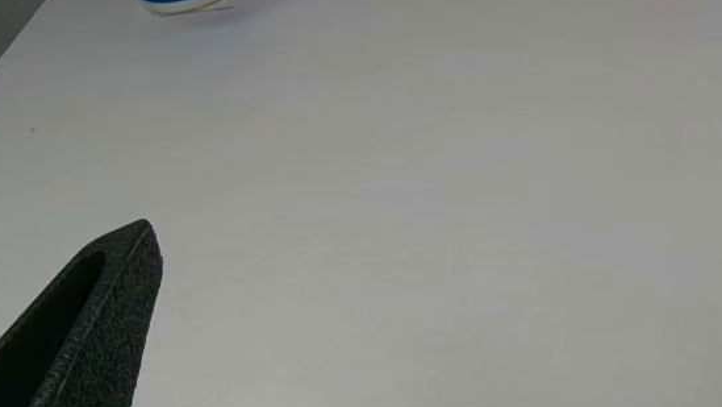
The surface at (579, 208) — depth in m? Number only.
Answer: 0.329
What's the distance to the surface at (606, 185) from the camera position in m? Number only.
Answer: 0.337
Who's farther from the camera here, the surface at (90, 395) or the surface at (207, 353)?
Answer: surface at (207, 353)
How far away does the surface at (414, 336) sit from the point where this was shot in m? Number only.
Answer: 0.293
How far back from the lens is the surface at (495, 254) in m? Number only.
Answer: 0.317
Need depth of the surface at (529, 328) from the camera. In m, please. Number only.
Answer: 0.284
